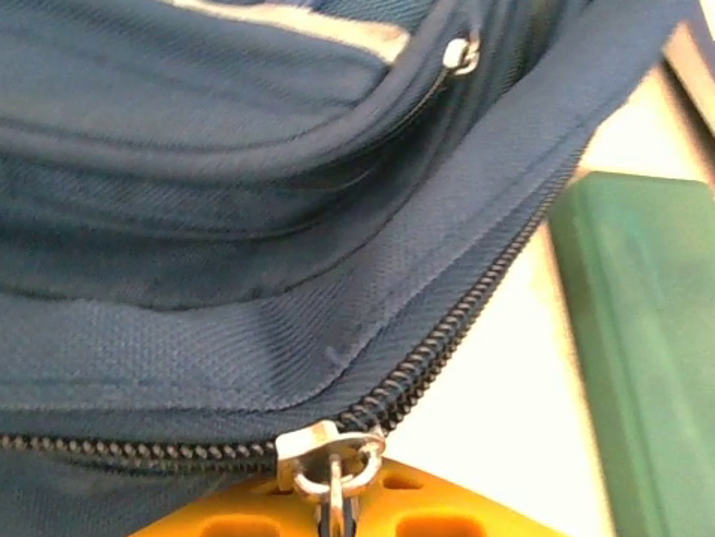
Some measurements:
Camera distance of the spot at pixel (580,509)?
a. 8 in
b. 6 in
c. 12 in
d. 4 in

a. 8 in

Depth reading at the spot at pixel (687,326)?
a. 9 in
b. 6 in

a. 9 in

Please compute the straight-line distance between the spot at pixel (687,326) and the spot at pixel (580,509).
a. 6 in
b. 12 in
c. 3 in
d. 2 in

c. 3 in

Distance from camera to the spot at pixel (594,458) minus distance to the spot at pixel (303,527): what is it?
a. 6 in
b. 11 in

a. 6 in

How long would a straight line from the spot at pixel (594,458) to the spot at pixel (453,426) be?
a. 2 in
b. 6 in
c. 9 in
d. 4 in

a. 2 in

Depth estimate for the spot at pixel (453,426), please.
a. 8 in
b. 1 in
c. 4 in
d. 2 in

a. 8 in

